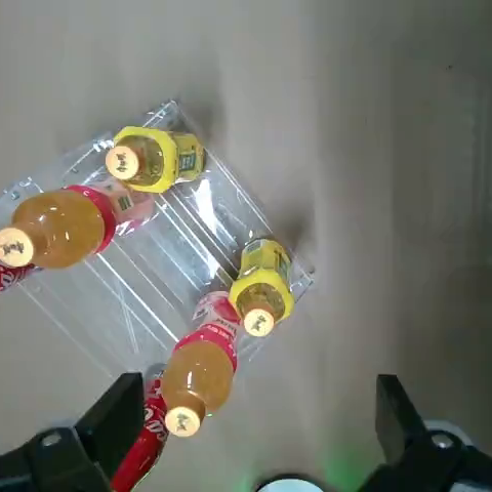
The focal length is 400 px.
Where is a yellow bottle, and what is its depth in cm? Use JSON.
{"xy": [151, 159], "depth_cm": 35.8}
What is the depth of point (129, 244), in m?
0.58
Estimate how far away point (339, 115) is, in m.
0.53
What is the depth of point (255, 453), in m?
0.68
